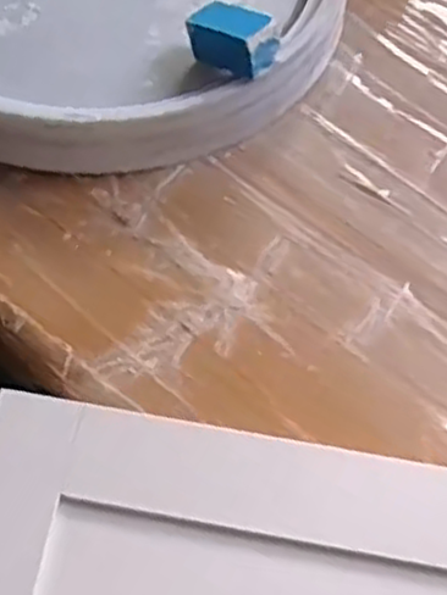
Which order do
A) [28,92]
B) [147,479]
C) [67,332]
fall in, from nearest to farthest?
[147,479] < [67,332] < [28,92]

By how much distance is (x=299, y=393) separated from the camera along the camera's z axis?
0.427 metres

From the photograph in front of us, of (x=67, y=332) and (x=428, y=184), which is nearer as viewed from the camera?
(x=67, y=332)

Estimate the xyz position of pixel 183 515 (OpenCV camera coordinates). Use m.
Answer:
(-0.018, 0.096, 0.394)

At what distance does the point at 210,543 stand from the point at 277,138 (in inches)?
9.03

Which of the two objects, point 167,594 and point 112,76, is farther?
point 112,76

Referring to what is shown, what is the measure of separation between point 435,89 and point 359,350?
183 mm

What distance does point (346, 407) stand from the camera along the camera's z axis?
425 mm

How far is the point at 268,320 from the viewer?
44.5cm

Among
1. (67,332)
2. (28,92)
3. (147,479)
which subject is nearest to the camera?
(147,479)

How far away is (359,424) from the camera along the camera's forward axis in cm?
42.1

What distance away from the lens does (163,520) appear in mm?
396

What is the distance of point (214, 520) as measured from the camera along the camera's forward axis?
0.394 meters

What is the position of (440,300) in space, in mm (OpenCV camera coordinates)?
(110, 2, 457)

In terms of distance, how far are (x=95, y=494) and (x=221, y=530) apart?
5.9cm

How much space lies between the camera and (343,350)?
0.440 meters

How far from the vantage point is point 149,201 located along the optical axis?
0.477m

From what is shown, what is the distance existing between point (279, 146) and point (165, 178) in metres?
0.068

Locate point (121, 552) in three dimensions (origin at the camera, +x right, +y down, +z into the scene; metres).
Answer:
(-0.045, 0.112, 0.390)

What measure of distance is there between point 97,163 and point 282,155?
0.341 feet

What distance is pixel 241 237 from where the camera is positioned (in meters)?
0.469

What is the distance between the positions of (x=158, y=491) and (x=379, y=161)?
227mm

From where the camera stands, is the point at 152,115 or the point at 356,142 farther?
the point at 356,142
